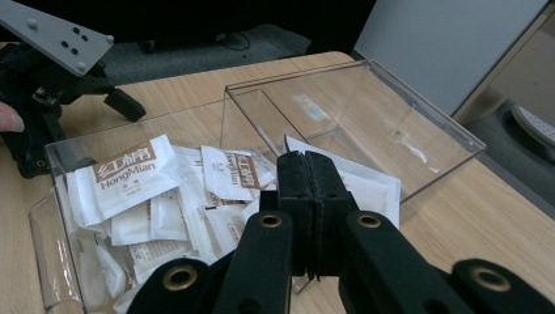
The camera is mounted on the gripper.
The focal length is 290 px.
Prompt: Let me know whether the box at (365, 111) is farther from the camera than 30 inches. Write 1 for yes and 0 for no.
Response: 0

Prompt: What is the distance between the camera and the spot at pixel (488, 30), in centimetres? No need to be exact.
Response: 119

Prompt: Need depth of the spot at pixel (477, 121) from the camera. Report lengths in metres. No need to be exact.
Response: 1.65

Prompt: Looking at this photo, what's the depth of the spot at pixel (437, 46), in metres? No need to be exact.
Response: 1.37

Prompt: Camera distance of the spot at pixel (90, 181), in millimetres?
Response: 198

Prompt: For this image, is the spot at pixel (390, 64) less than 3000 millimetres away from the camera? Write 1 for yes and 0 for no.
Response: 1

